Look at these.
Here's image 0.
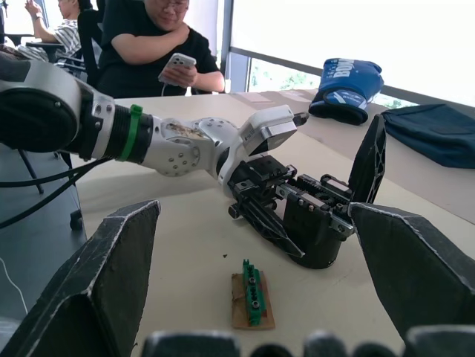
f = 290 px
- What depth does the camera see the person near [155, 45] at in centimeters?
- About 110cm.
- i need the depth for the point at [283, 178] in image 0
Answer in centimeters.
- About 28cm.
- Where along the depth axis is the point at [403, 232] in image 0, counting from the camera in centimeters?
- About 7cm.
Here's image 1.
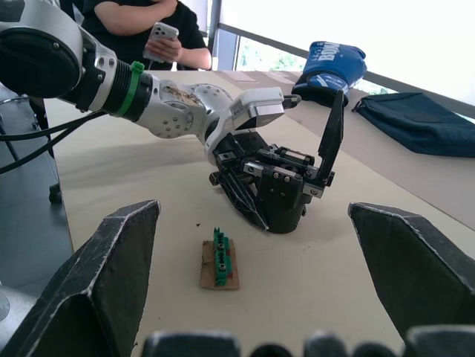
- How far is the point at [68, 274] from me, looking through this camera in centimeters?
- About 6cm.
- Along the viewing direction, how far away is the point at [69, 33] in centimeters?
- About 23cm.
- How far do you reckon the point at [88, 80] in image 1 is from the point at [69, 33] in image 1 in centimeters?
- About 4cm.
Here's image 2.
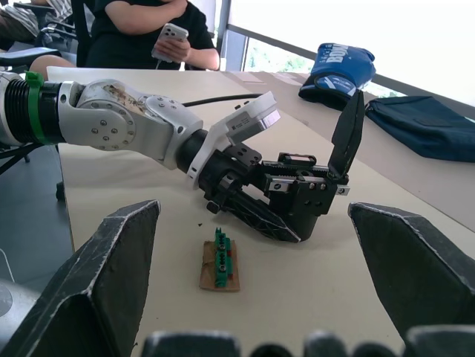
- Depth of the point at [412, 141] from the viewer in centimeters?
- About 52cm.
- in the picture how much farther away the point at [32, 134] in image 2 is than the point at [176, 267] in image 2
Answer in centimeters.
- About 4cm.
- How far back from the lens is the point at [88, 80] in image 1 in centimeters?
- About 27cm.
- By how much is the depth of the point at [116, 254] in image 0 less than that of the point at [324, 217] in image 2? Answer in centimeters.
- 24cm.
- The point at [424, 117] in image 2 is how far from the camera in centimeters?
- About 61cm.
